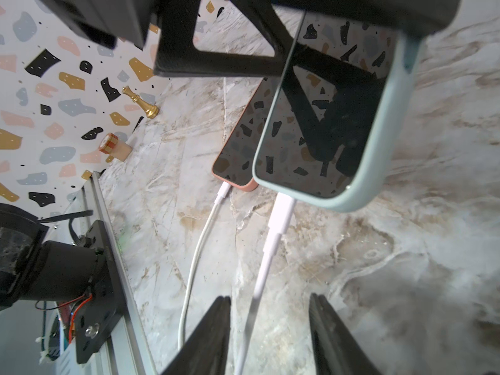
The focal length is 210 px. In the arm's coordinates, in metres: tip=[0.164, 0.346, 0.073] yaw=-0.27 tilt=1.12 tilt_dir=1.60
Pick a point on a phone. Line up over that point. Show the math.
Phone: at (339, 150)
Going straight down, the gripper lands at: (317, 314)
Gap right in the picture ~ 0.046 m
Gap up in the picture ~ 0.043 m
Picture right, in the arm's axes = (cos(yaw), sin(yaw)) = (cos(-0.27), sin(-0.27)) = (0.964, -0.267)
Picture up, in the arm's axes = (-sin(yaw), cos(yaw)) = (0.267, 0.964)
Move = gap right * picture right + gap up * picture up = 0.046 * (0.964, -0.267) + 0.043 * (0.267, 0.964) = (0.056, 0.029) m
Target = tip + move = (0.164, 0.346) + (0.056, 0.029) = (0.220, 0.375) m
Length of the move = sqrt(0.056**2 + 0.029**2) = 0.063 m
Lined up before the move (within 0.02 m)? 0.063 >= 0.02, so no
